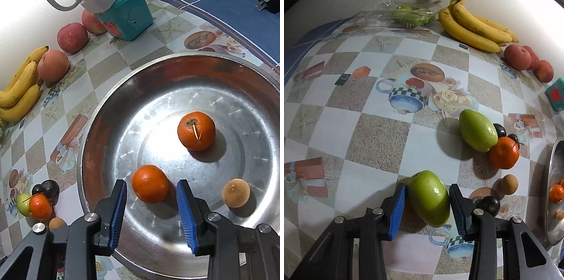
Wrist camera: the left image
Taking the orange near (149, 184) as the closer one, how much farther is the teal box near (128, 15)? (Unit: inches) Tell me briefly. Around 3.5 inches deeper.
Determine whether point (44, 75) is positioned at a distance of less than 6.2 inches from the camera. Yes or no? no
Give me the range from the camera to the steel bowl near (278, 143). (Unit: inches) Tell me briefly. 5.1 inches from the camera.
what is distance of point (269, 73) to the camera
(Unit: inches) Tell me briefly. Estimated at 6.2 inches.
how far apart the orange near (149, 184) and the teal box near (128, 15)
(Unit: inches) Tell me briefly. Best guess: 10.2 inches.
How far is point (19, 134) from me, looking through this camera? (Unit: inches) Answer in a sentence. I'd estimate 13.2 inches.
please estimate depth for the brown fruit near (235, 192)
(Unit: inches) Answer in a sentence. I'd say 4.9 inches.
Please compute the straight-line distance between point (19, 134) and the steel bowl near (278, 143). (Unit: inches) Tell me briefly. Looks like 18.1 inches.
